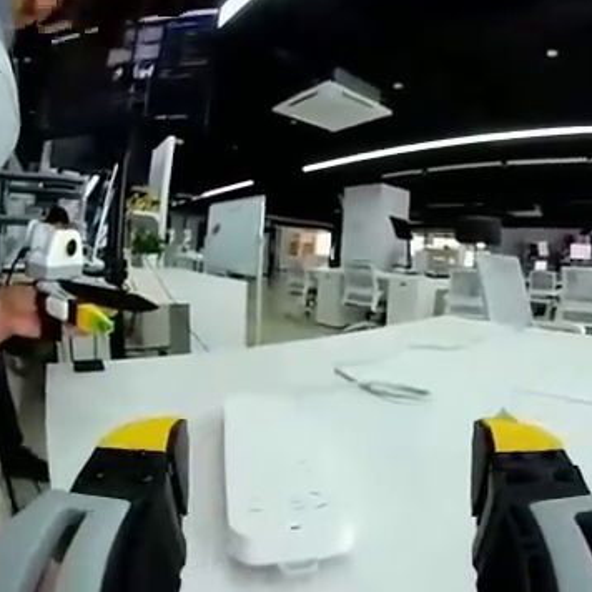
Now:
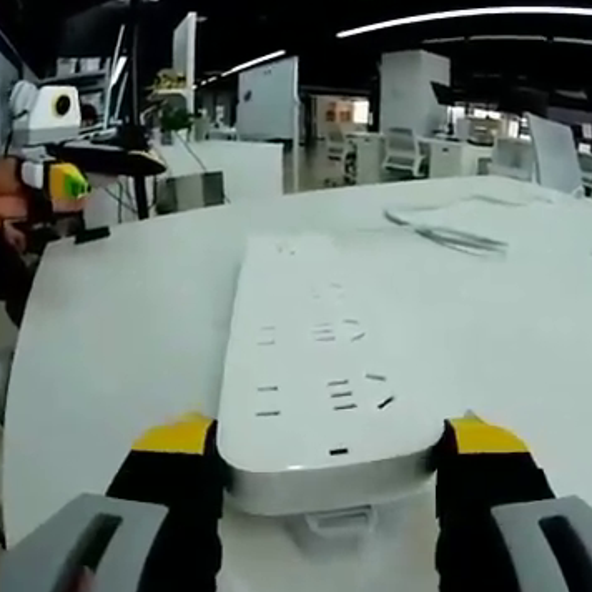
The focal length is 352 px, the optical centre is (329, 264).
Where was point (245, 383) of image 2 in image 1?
[242, 495]
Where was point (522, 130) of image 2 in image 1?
[475, 263]
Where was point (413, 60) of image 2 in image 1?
[374, 194]
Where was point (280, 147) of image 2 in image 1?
[245, 284]
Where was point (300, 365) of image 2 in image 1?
[272, 486]
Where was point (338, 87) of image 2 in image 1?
[302, 219]
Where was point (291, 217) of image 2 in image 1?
[258, 374]
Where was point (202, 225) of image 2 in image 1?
[184, 373]
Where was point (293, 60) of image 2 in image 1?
[261, 198]
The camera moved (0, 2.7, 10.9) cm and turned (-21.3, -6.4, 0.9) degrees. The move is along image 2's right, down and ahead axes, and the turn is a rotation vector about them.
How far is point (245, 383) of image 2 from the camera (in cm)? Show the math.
Same point in image 1: (242, 495)
Lens distortion: too large to triangulate
Depth ≈ 11.5 cm
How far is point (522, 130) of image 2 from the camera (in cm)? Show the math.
Same point in image 1: (475, 263)
Lens distortion: too large to triangulate
Depth ≈ 351.4 cm
